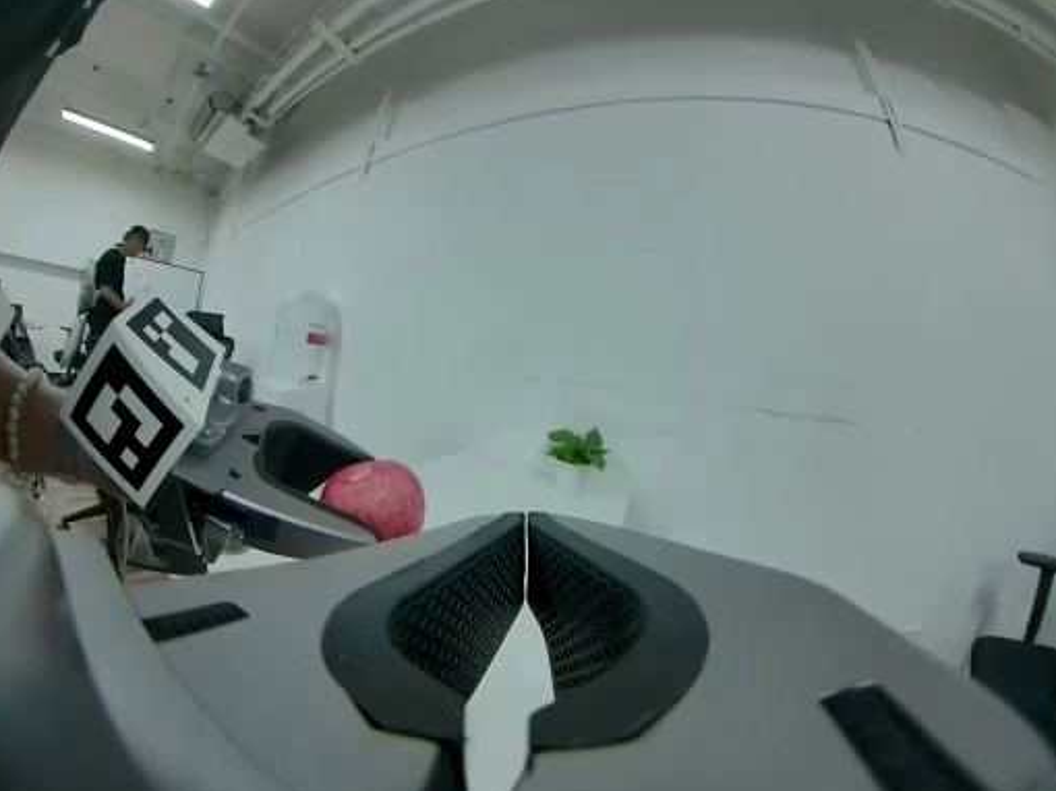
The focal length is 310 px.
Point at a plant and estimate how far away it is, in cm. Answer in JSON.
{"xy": [574, 450], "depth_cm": 84.1}
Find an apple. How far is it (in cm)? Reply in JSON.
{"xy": [382, 493], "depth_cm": 18.0}
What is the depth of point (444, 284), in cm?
118.9
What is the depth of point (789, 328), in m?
0.74
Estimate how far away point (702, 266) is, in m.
0.85
